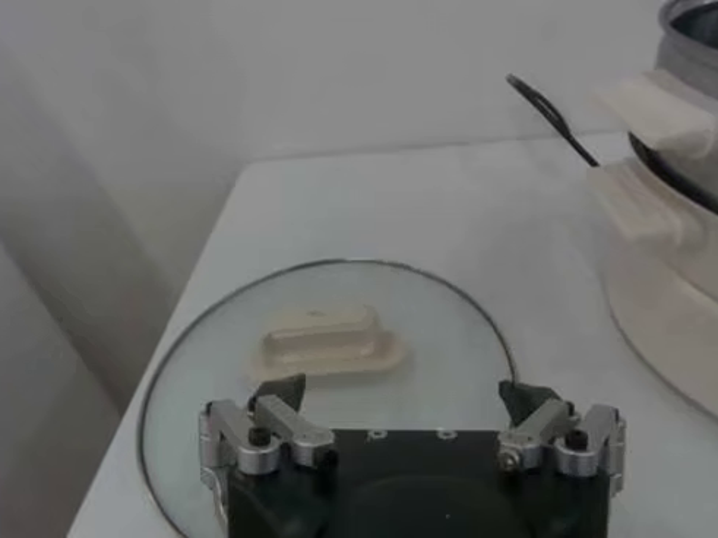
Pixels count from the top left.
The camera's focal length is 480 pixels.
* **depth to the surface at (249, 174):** 64.8cm
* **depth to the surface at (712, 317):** 28.7cm
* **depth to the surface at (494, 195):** 55.4cm
